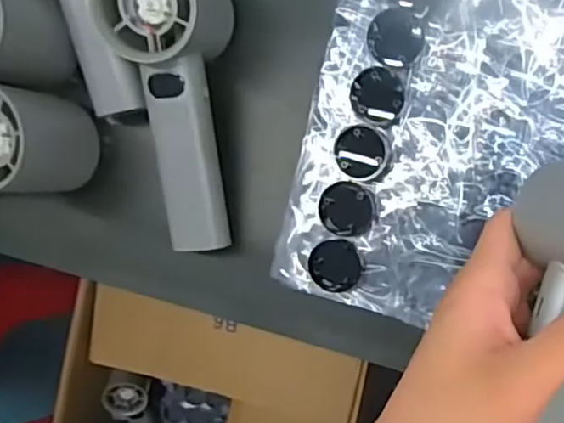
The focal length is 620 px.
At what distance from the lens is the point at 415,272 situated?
1.142 feet

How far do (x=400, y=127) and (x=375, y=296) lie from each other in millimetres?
96

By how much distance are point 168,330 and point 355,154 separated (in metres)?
0.632

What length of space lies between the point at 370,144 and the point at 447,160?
43 millimetres

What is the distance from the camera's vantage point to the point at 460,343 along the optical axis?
9.71 inches

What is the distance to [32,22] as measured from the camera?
0.382m

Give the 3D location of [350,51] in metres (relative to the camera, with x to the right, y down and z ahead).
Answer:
(0.041, -0.088, 0.359)

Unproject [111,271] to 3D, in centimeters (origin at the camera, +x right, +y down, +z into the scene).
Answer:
(-10.2, 4.1, 43.0)

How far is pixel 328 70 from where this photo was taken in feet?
1.197

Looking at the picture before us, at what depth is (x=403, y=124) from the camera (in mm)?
344

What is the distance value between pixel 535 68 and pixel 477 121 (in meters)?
0.041

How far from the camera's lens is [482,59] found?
1.088 ft

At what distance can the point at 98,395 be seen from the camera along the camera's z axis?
3.095ft

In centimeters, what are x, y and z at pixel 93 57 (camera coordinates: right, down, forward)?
(-9.8, -8.3, 39.4)

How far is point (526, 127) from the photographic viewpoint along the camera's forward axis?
0.329 m

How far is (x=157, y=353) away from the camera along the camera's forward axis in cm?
92.6
